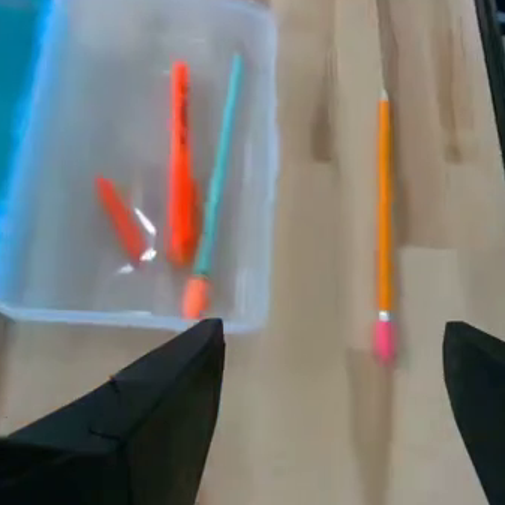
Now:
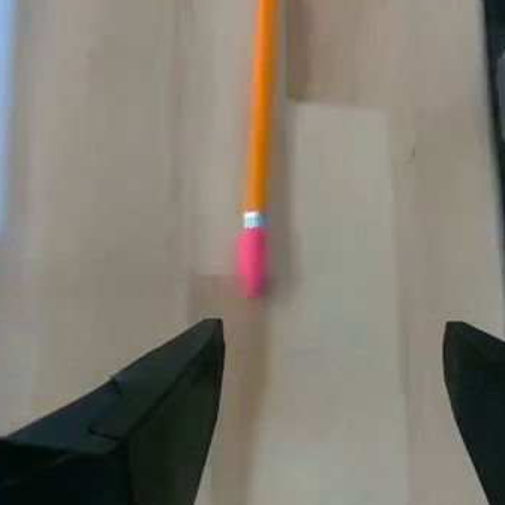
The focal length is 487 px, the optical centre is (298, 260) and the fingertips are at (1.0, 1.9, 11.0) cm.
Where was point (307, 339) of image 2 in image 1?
[417, 392]
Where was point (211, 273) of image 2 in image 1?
[360, 348]
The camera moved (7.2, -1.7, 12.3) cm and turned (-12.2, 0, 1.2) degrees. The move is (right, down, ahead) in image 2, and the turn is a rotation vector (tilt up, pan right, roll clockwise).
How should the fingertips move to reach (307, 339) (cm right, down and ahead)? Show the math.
Match in image 1: (417, 392)
Lens distortion: small
Corrected for the turn = (417, 392) rotated by (12.2, 0, -1.2) degrees = (415, 283)
Shift in x = 415 - 307 = 108 px
Pixels from centre = 415 - 298 = 117 px
Depth = (focal length * move right - pixels from centre * move ahead) / shift = (487 * 7.2 - 117 * 12.3) / 108 = (3506.4 - 1439.1) / 108 = 2067.3 / 108 = 19.1 cm
Right of the camera = (x - centre x) * depth / focal length = (307 - 298) * 19.1 / 487 = 0.4 cm
Down from the camera = (y - centre y) * depth / focal length = (339 - 260) * 19.1 / 487 = 3.1 cm
From the fingertips = (right, down, depth) - fingertips = (0.4, 3.1, 19.1) - (1.0, 1.9, 11.0) = (-0.6, 1.2, 8.1) cm
Is that point where the fingertips would close? no
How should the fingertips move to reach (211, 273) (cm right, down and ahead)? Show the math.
Match in image 1: (360, 348)
Lens distortion: small
Corrected for the turn = (360, 348) rotated by (12.2, 0, -1.2) degrees = (360, 242)
Shift in x = 360 - 211 = 149 px
Pixels from centre = 360 - 298 = 62 px
Depth = (focal length * move right - pixels from centre * move ahead) / shift = (487 * 7.2 - 62 * 12.3) / 149 = (3506.4 - 762.6) / 149 = 2743.8 / 149 = 18.4 cm
Right of the camera = (x - centre x) * depth / focal length = (211 - 298) * 18.4 / 487 = -3.3 cm
Down from the camera = (y - centre y) * depth / focal length = (273 - 260) * 18.4 / 487 = 0.5 cm
From the fingertips = (right, down, depth) - fingertips = (-3.3, 0.5, 18.4) - (1.0, 1.9, 11.0) = (-4.3, -1.4, 7.4) cm
Is that point where the fingertips would close? no
